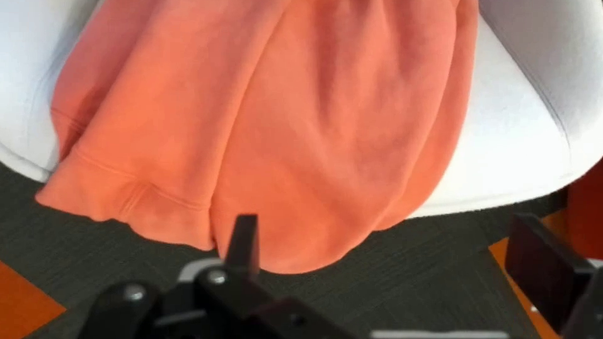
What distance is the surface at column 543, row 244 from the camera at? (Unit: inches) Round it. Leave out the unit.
5
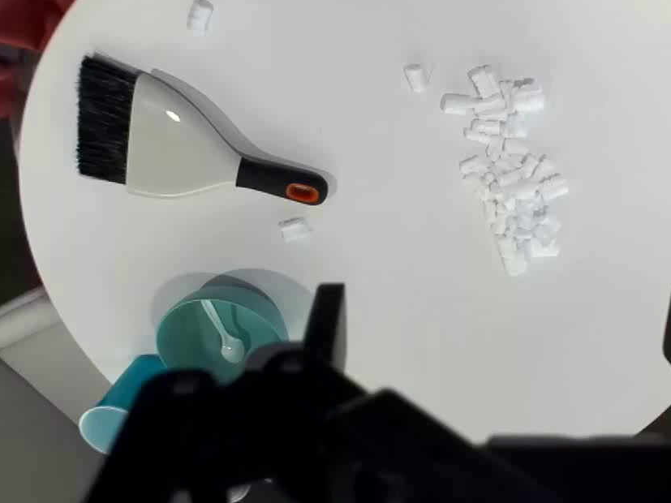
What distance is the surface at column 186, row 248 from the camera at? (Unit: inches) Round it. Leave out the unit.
31
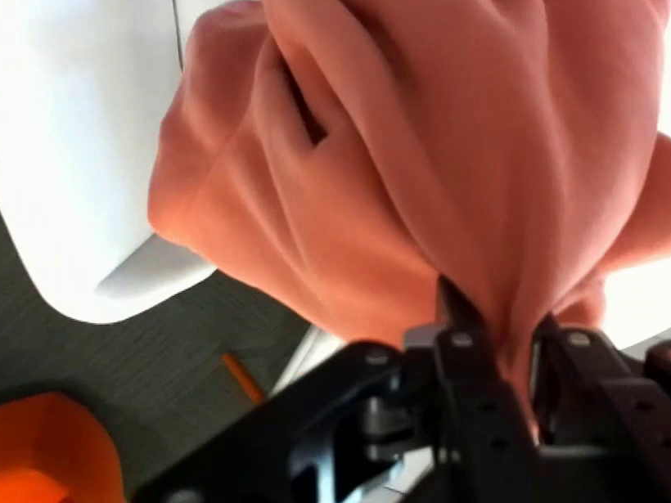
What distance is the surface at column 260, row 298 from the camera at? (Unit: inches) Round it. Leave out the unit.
68
